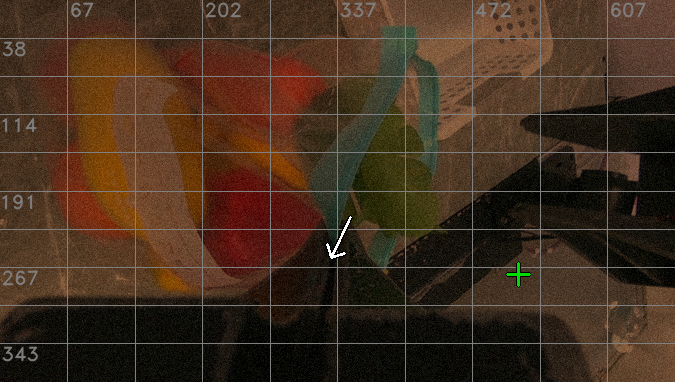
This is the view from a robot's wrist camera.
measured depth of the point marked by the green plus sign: 62.3 centimeters.
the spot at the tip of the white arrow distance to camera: 10.7 centimeters.
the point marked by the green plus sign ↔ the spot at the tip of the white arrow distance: 59.8 centimeters.
